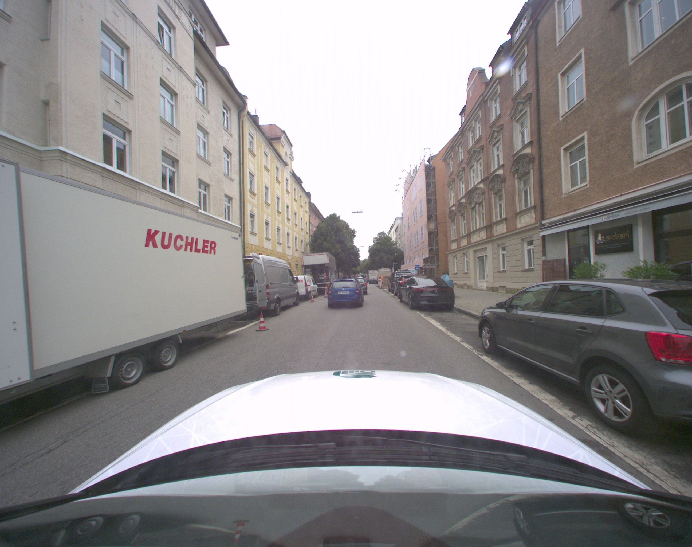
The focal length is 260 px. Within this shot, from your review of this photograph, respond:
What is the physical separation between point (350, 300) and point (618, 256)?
1013 cm

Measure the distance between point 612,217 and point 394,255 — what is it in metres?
48.7

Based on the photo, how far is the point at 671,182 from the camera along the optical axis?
7.43m

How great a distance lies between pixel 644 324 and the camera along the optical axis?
7.65ft

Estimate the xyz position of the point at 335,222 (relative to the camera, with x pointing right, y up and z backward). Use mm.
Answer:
(-2614, 8431, -44322)

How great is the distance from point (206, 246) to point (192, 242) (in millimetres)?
428

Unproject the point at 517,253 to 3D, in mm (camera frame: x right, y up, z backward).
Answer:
(9846, 1096, -15260)

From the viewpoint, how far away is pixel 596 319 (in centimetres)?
283

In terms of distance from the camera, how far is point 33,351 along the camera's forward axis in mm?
2706

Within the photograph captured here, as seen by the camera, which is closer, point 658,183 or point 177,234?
point 177,234

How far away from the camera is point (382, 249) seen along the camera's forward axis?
56.8m

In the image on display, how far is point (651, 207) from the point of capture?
781cm

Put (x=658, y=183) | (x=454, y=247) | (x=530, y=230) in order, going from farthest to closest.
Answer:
(x=454, y=247) → (x=530, y=230) → (x=658, y=183)

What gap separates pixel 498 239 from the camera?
17.5 m

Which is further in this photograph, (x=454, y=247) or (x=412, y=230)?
(x=412, y=230)

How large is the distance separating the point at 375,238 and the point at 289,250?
29.1m

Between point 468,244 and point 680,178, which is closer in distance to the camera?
point 680,178

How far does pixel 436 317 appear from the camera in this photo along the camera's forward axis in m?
9.31

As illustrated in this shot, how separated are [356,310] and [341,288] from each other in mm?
1301

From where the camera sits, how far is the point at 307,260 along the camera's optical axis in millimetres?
24525

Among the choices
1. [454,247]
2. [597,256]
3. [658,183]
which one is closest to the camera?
[658,183]

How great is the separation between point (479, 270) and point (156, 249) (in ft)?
71.4

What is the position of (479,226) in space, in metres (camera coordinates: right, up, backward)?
(9.98, 3.45, -20.11)
